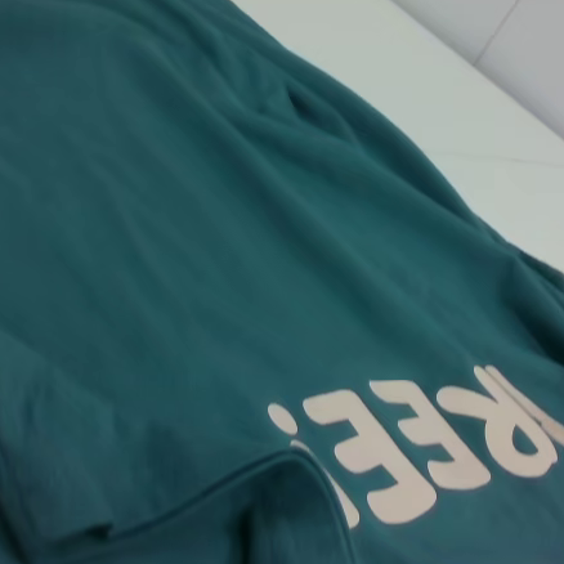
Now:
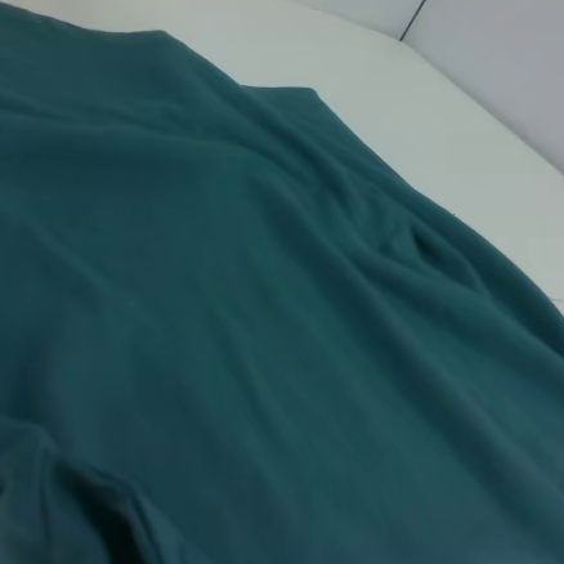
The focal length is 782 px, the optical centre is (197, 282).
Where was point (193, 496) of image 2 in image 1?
[70, 331]
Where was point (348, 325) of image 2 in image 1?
[224, 177]
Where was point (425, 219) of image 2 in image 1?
[300, 79]
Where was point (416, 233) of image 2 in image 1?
[291, 92]
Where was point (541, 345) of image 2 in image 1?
[409, 187]
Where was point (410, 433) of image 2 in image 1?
[284, 269]
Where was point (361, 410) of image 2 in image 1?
[237, 251]
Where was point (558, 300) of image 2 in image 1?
[429, 152]
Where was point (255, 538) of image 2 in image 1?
[134, 364]
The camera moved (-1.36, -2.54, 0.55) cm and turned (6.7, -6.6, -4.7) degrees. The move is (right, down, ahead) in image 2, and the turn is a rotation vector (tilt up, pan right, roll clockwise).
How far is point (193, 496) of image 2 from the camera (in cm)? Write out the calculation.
Same point in image 1: (70, 331)
Lens distortion: small
Without the rotation = (70, 331) rotated by (-6.7, 6.6, 4.7) degrees = (153, 416)
Disparity in y = 416 - 496 = -80 px
Pixels from centre = 416 - 282 = 134 px
Depth = (focal length × move down - pixels from centre × move ahead) / disparity = (782 × (-2.54) - 134 × 0.55) / (-80) = (-1986.28 - 73.7) / (-80) = -2059.98 / (-80) = 25.7 cm
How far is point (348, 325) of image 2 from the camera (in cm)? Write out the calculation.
Same point in image 1: (224, 177)
Lens distortion: small
Without the rotation = (224, 177) rotated by (-6.7, 6.6, 4.7) degrees = (319, 275)
Disparity in y = 275 - 325 = -50 px
Pixels from centre = 275 - 282 = -7 px
Depth = (focal length × move down - pixels from centre × move ahead) / disparity = (782 × (-2.54) - (-7) × 0.55) / (-50) = (-1986.28 - (-3.85)) / (-50) = -1982.43 / (-50) = 39.6 cm
